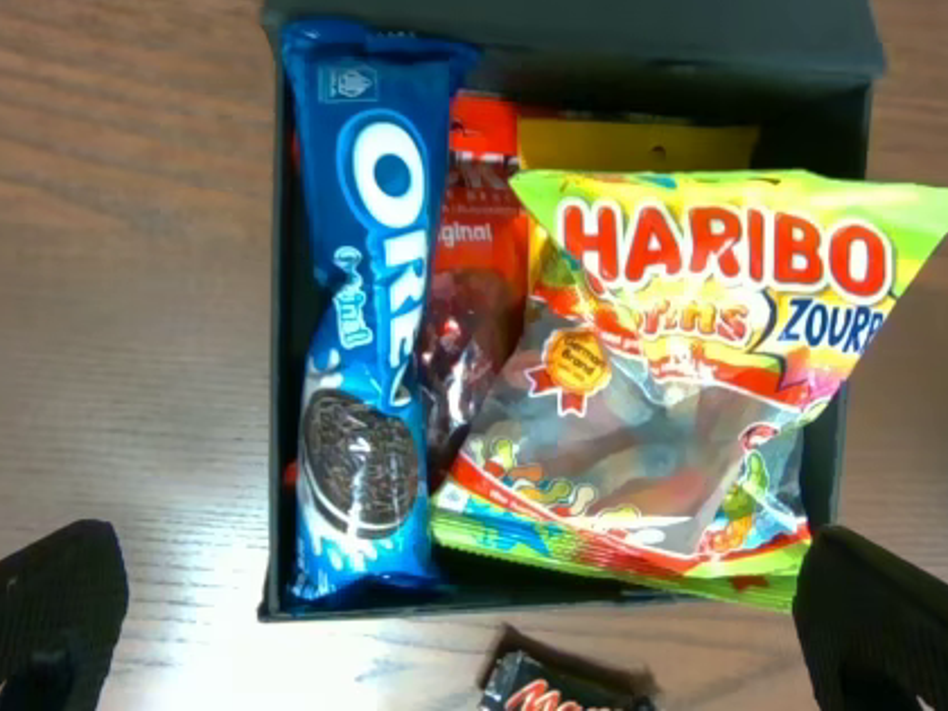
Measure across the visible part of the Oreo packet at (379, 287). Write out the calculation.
Actual span ≈ 16.2 cm
Edges: (379, 32), (379, 578)
Apparent span = 578 - 32 = 546 px
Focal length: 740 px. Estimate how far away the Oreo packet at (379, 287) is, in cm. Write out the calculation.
Distance = focal length * actual span / apparent span = 740 * 16.2 / 546 = 22.0 cm
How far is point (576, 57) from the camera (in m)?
0.222
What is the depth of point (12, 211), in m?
0.276
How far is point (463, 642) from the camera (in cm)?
32.2
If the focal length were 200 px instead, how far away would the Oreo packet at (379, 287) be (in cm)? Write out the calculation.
Distance = focal length * actual span / apparent span = 200 * 16.2 / 546 = 5.9 cm
